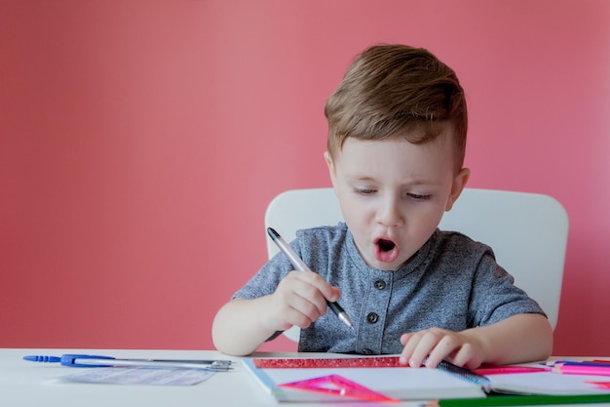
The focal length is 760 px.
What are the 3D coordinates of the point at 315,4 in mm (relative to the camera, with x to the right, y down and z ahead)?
(23, -439, 1676)

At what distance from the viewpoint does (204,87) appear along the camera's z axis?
66.5 inches

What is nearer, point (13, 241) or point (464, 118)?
point (464, 118)

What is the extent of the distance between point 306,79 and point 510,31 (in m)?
0.45

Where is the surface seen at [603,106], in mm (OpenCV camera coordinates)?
(631, -204, 1602)

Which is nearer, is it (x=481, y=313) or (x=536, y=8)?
(x=481, y=313)

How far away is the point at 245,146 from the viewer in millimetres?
1679

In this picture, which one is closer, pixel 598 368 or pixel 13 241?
pixel 598 368

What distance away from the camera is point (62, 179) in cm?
167

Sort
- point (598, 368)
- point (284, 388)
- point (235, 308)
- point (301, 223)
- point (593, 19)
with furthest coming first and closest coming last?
1. point (593, 19)
2. point (301, 223)
3. point (235, 308)
4. point (598, 368)
5. point (284, 388)

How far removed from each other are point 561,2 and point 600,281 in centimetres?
60

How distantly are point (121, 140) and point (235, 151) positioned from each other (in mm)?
253

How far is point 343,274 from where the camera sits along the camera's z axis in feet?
3.63

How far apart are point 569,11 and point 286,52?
61 centimetres

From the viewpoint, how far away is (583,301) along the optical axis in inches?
63.2

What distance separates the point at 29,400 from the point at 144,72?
1.18m

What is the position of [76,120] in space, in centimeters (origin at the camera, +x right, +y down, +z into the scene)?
(-50, -18, 167)

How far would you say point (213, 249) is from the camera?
5.52 feet

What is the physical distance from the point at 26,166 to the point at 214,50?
486 mm

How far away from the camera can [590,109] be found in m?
1.61

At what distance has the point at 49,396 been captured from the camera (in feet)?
2.00

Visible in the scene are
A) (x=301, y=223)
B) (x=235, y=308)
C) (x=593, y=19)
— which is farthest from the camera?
(x=593, y=19)

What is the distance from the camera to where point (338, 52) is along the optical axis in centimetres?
167
